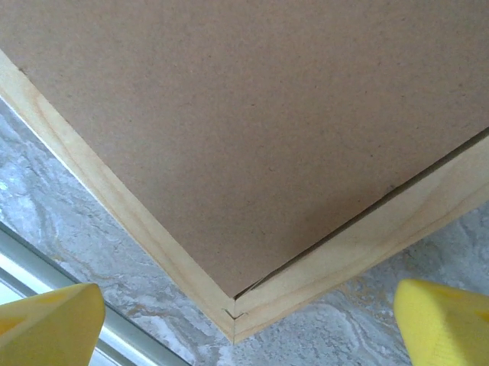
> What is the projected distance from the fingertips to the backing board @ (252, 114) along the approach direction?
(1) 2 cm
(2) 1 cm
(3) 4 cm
1
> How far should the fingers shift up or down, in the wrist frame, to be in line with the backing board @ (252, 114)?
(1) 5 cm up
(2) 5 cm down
1
